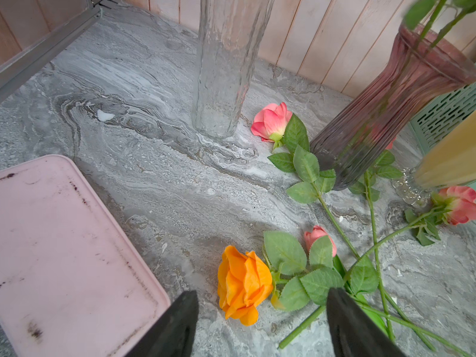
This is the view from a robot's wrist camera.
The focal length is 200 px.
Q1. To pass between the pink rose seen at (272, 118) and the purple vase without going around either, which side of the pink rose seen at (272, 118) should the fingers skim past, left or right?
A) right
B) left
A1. A

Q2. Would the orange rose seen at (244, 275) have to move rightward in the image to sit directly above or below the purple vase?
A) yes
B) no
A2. A

